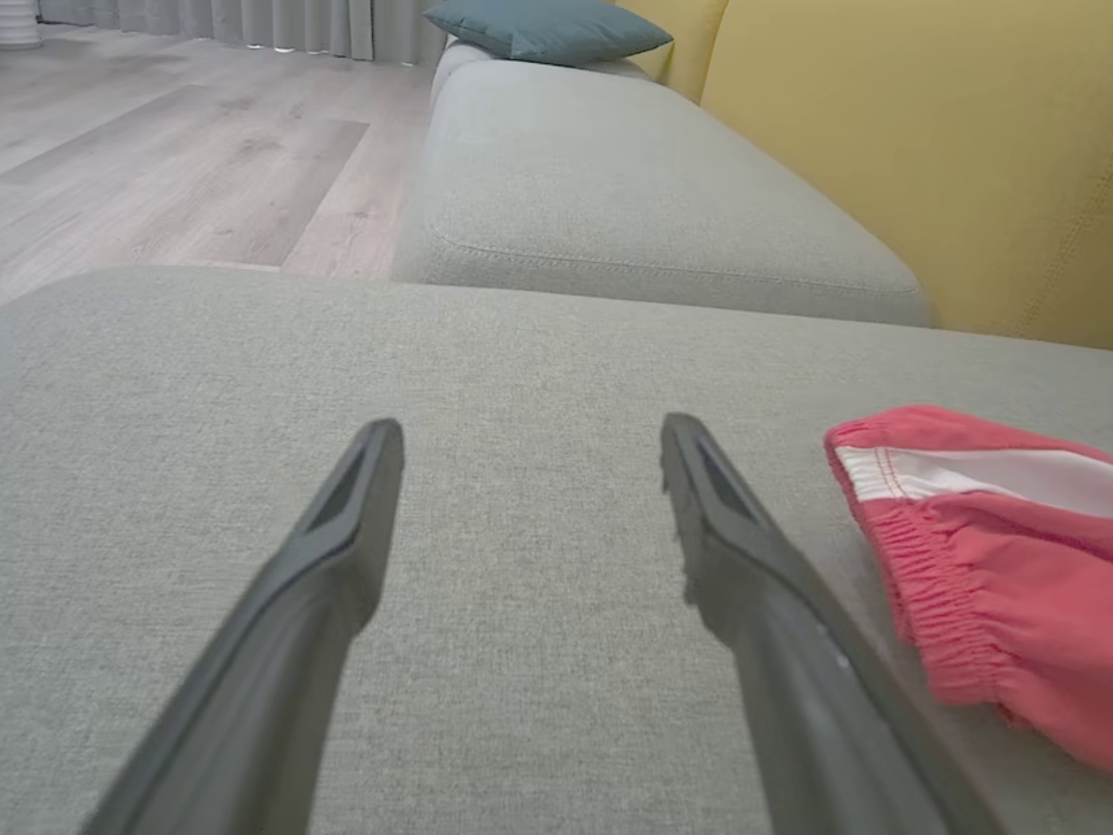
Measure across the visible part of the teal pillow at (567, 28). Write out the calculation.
Actual size: about 56.7 cm
Endpoints: (439, 28), (659, 28)
Apparent size = 659 - 439 = 220 px
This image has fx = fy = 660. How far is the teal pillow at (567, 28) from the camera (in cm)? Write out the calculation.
Depth = focal length * actual size / apparent size = 660 * 56.7 / 220 = 170.1 cm
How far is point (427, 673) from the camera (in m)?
0.203
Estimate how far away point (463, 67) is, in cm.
144.3
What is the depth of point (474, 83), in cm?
119.6
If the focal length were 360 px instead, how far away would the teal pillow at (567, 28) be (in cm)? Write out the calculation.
Depth = focal length * actual size / apparent size = 360 * 56.7 / 220 = 92.8 cm
